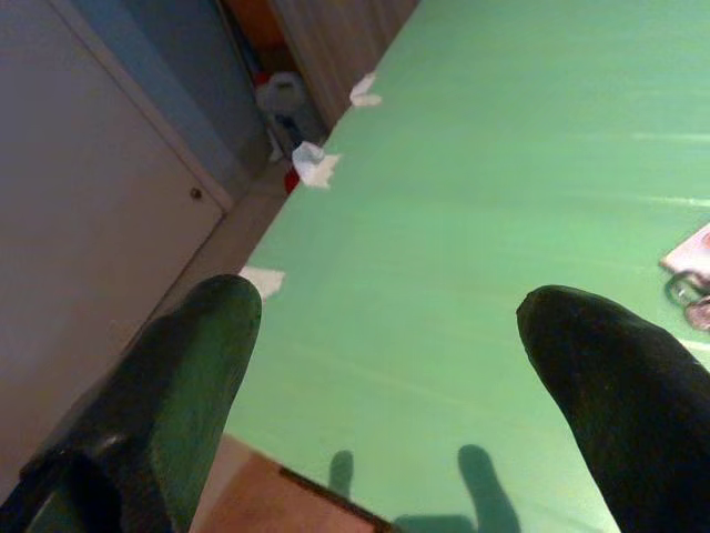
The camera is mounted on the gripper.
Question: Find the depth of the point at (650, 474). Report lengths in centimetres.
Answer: About 6.5 centimetres from the camera.

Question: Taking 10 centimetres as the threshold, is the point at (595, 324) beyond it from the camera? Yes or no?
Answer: No

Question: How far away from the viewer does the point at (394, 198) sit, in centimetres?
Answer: I'd say 39.4 centimetres.

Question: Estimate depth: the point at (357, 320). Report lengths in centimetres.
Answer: It's about 33.3 centimetres away.

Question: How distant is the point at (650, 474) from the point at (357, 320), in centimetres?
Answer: Roughly 27.2 centimetres.

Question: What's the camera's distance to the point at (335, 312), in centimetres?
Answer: Approximately 34.4 centimetres.

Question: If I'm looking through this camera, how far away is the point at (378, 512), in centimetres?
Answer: The point at (378, 512) sits about 25.5 centimetres away.

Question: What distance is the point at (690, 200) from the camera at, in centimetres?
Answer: The depth is 29.8 centimetres.

